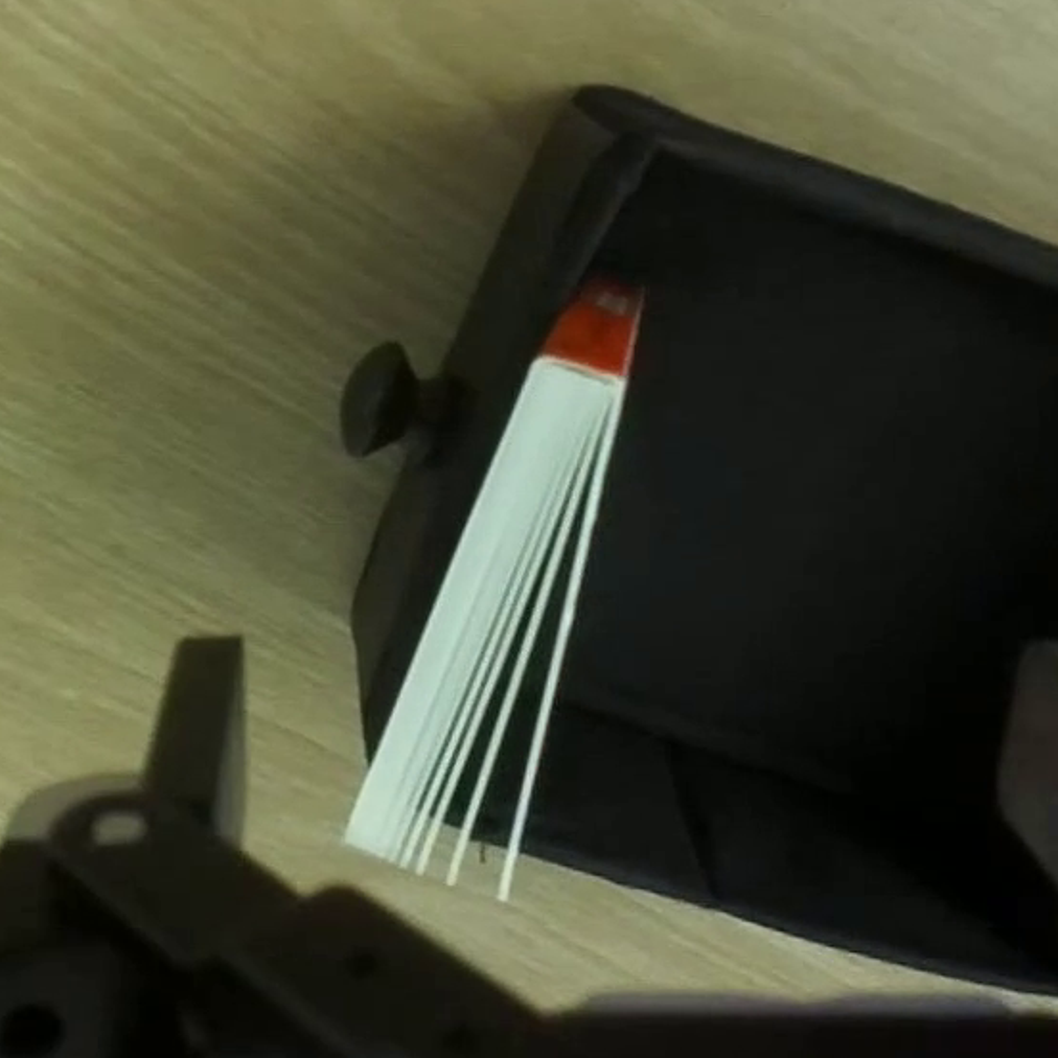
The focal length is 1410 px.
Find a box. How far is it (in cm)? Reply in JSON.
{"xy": [974, 453], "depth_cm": 31.2}
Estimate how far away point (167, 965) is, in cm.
9.9
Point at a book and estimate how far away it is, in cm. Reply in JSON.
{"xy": [505, 602], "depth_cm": 21.7}
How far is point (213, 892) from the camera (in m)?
0.10
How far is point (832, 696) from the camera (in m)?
0.34
